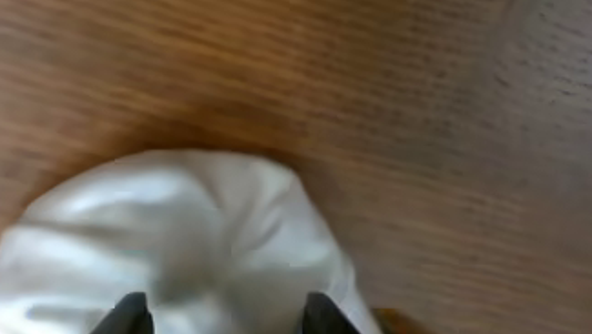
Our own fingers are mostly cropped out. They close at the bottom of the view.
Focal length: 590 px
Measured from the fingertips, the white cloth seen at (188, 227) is 2 centimetres away.
